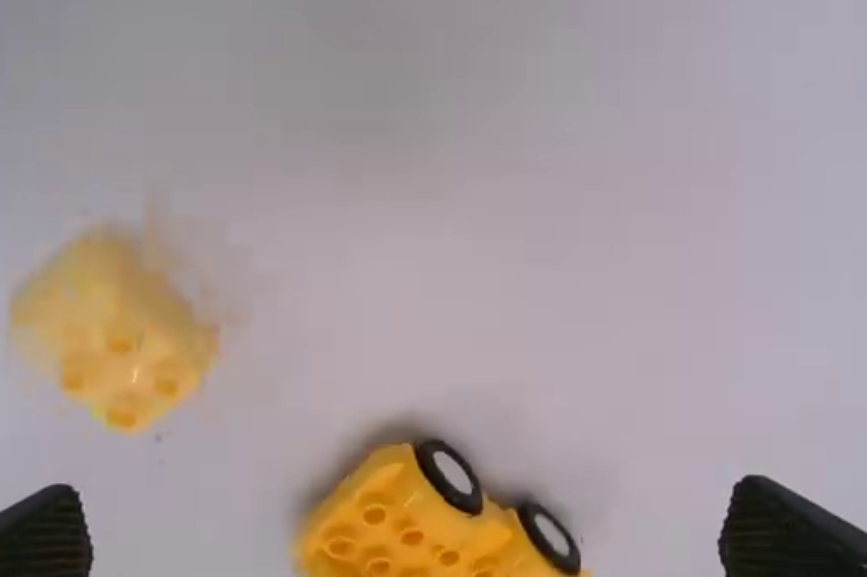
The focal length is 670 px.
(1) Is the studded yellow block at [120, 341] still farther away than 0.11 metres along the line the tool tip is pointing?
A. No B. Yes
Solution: A.
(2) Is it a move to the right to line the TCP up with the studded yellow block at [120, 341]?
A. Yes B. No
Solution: B.
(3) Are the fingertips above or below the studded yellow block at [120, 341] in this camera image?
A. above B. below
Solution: B.
